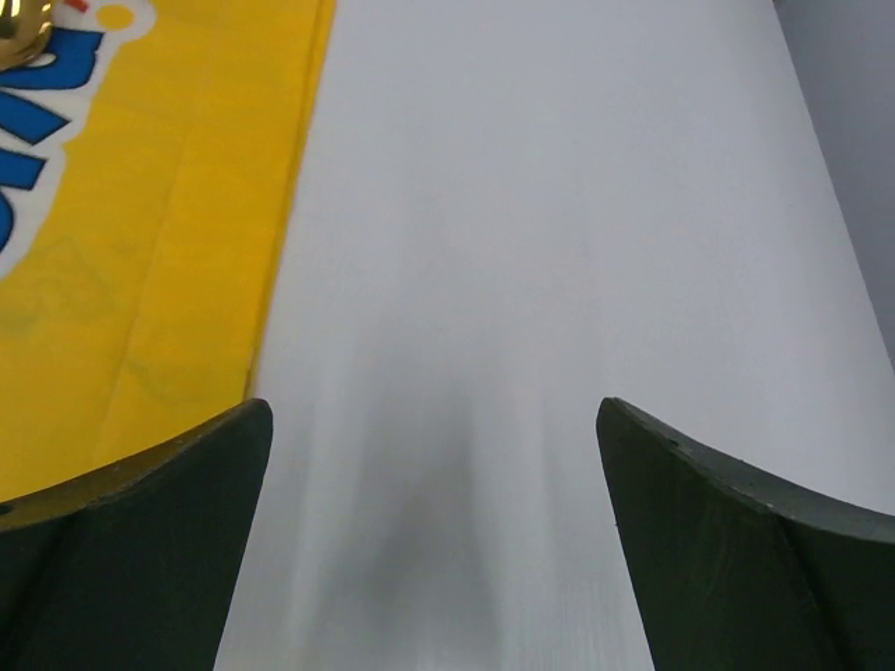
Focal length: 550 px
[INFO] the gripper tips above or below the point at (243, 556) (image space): above
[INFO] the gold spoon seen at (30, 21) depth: 0.23 metres
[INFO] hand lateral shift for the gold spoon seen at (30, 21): left 0.17 metres
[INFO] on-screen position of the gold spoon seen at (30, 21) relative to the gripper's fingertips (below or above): above
